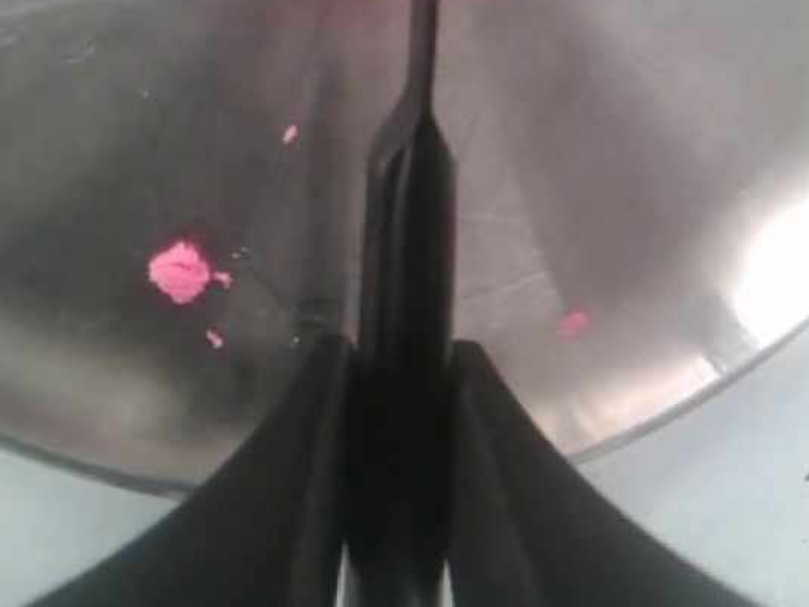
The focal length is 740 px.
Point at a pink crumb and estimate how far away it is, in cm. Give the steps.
Location: (177, 270)
Endpoints: (160, 251), (202, 293)
Size in pixels = sqrt((202 - 160)^2 + (293 - 251)^2) = 59 px
Real size: about 1.1 cm
Distance = focal length * real size / size in pixels = 740 * 1.1 / 59 = 13.8 cm
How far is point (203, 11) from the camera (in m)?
0.13
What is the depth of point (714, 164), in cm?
15.9
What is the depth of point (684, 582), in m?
0.06
